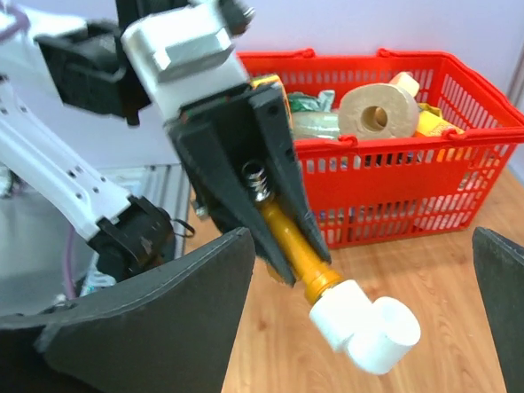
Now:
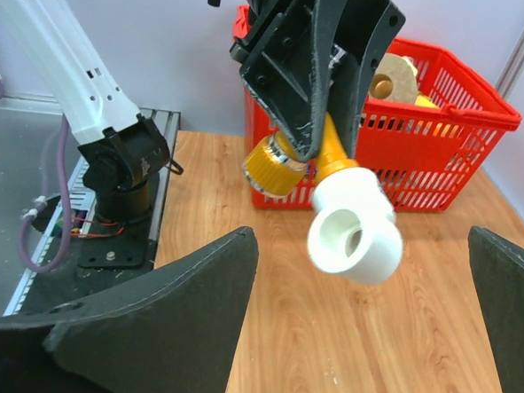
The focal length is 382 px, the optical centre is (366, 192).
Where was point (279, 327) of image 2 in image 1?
[299, 388]
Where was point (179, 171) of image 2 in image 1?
[191, 234]
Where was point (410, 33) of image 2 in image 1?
[406, 42]
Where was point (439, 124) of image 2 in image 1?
[442, 150]
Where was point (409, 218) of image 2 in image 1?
[429, 242]
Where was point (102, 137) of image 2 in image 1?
[98, 229]
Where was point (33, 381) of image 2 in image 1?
on the gripper
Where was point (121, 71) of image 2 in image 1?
[131, 135]
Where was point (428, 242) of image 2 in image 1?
[452, 266]
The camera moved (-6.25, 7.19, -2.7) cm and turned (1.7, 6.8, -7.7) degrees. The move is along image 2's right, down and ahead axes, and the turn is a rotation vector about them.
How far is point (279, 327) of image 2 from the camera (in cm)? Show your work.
Same point in image 1: (299, 388)
Lens distortion: small
With the camera's turn undone = (299, 388) rotated by (-1.7, -6.8, 7.7) degrees = (222, 395)
Disparity in y = 395 − 327 = 68 px
Pixels from centre = 395 − 192 = 203 px
Depth = (focal length × move down − pixels from centre × move ahead) ÷ disparity = (382 × 7.19 − 203 × (-2.7)) ÷ 68 = (2746.58 − (-548.1)) ÷ 68 = 3294.68 ÷ 68 = 48.5 cm
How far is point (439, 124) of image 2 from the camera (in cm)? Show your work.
Same point in image 1: (442, 150)
Lens distortion: small
With the camera's turn undone = (442, 150) rotated by (-1.7, -6.8, 7.7) degrees = (400, 169)
Disparity in y = 169 − 124 = 45 px
Pixels from centre = 169 − 192 = -23 px
Depth = (focal length × move down − pixels from centre × move ahead) ÷ disparity = (382 × 7.19 − (-23) × (-2.7)) ÷ 45 = (2746.58 − 62.1) ÷ 45 = 2684.48 ÷ 45 = 59.7 cm
